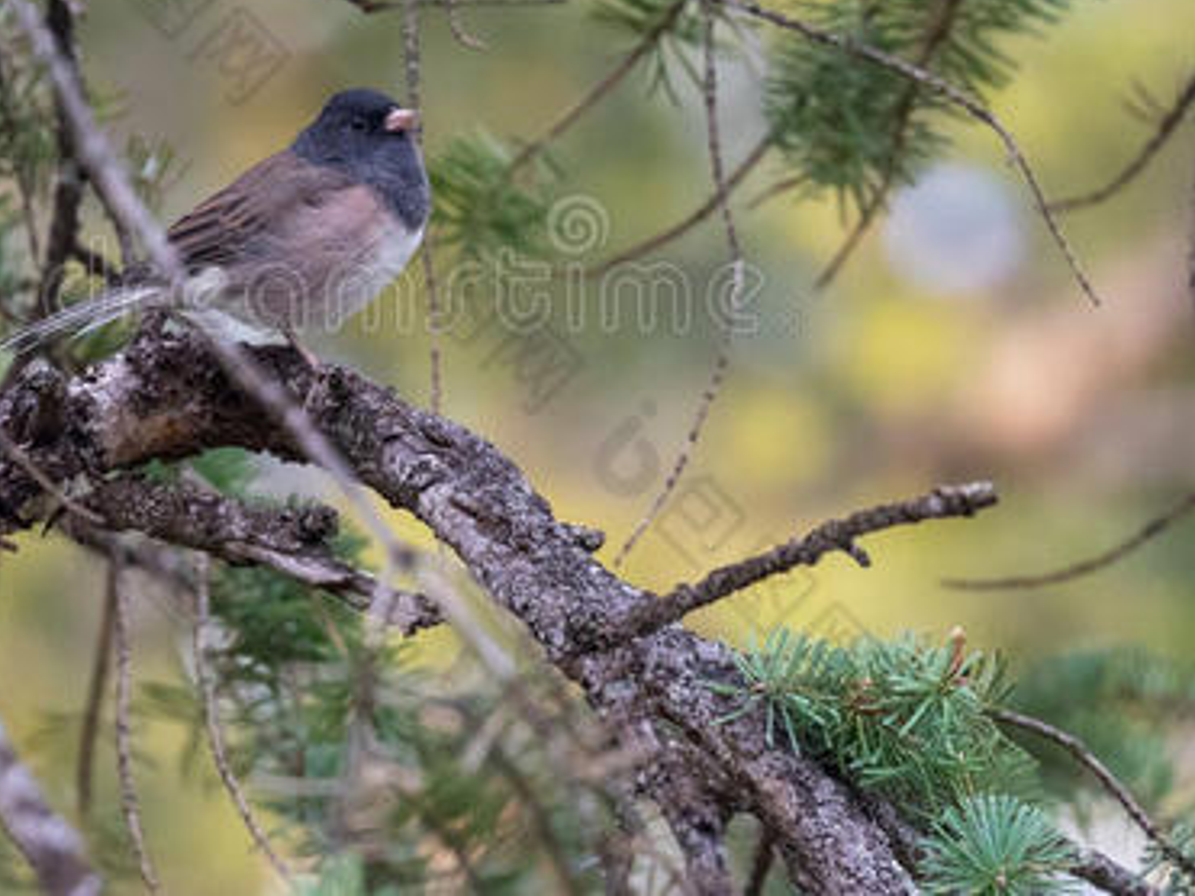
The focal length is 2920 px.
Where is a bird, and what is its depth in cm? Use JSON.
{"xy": [285, 236], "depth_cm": 88.2}
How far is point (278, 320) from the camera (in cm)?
85.4
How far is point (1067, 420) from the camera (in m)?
1.147
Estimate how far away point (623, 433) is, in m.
1.073
